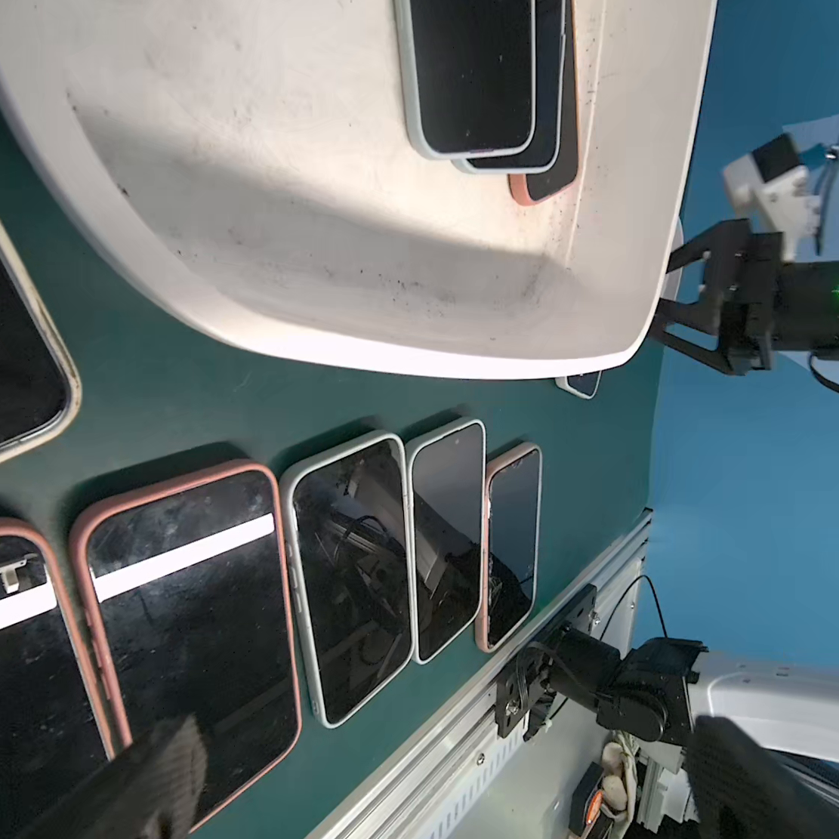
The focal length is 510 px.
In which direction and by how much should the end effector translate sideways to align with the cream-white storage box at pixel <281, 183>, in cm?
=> left by 6.4 centimetres
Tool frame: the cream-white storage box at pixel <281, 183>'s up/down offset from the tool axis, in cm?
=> up by 8.2 centimetres
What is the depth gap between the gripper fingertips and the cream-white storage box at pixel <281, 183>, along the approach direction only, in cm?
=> 15.5 centimetres
